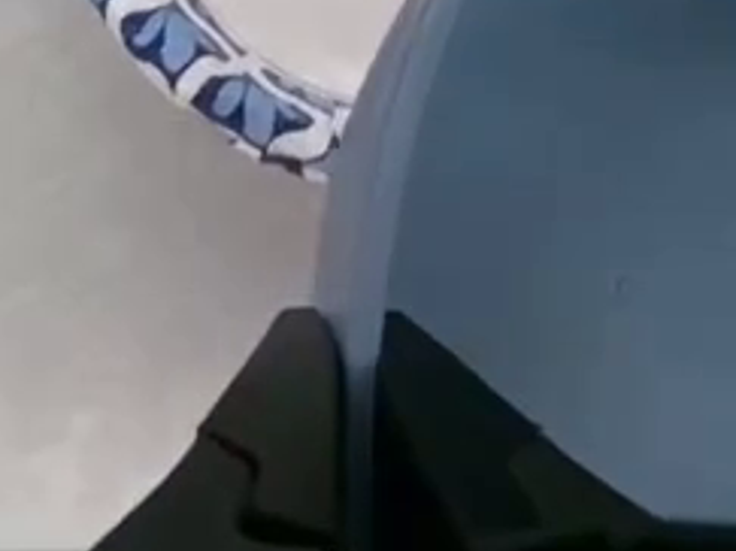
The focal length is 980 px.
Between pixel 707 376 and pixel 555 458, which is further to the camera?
pixel 707 376

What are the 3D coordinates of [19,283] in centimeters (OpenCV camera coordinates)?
(-10.6, 0.3, 28.8)

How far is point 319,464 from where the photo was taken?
2.79 inches

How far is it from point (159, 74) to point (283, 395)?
0.163 m

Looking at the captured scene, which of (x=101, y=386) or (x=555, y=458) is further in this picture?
(x=101, y=386)

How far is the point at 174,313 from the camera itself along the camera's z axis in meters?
0.302

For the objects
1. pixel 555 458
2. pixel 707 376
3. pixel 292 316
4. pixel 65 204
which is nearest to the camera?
pixel 555 458

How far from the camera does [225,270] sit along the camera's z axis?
30.6 cm

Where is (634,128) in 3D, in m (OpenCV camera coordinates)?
(0.040, -0.023, 0.154)

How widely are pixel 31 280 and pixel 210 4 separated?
102 mm

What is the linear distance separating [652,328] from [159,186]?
18.0cm

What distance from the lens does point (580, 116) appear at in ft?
0.482

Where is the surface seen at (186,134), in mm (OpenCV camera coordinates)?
(-58, -44, 302)

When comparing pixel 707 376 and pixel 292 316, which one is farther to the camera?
pixel 707 376

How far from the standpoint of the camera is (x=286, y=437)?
7.4 cm

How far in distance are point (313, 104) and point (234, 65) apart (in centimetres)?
2.2

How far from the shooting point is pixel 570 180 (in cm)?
14.8

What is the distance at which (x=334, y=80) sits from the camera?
0.867ft

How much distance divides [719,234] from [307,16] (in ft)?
0.462

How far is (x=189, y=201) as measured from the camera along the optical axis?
11.91 inches

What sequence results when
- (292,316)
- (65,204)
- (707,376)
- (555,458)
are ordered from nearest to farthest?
1. (555,458)
2. (292,316)
3. (707,376)
4. (65,204)

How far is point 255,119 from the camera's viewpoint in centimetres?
23.6

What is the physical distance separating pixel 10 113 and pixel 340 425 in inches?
9.36
